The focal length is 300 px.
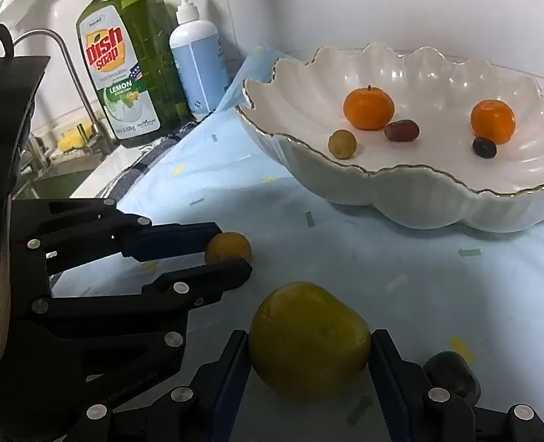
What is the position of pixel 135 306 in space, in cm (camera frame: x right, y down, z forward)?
(-5.3, 3.1, 10.5)

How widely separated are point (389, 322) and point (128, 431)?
0.120 meters

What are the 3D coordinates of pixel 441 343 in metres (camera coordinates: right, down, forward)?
(0.078, 0.056, 0.116)

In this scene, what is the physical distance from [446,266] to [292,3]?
338 mm

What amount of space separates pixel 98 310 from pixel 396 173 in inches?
4.85

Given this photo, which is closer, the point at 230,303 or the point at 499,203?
the point at 499,203

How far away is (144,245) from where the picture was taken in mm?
148

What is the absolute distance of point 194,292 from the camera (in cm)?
12.9

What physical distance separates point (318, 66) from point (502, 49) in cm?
23.2

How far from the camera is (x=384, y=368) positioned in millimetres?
84

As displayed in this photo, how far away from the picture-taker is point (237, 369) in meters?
0.094

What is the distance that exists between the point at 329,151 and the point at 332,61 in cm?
13.1

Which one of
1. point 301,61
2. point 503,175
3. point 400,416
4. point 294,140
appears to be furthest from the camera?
point 301,61

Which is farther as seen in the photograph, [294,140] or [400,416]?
[294,140]

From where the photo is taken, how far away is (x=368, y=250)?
166mm

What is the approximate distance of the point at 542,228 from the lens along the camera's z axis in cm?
14.6

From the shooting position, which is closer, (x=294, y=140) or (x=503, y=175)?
(x=294, y=140)

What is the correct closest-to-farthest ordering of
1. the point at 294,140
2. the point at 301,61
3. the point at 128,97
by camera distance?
the point at 294,140, the point at 128,97, the point at 301,61

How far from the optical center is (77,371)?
0.073 m

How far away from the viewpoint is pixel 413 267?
0.493 feet

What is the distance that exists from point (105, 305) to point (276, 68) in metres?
0.245

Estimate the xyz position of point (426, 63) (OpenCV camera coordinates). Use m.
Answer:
(0.166, -0.185, 0.276)

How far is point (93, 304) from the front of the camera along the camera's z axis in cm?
9.6
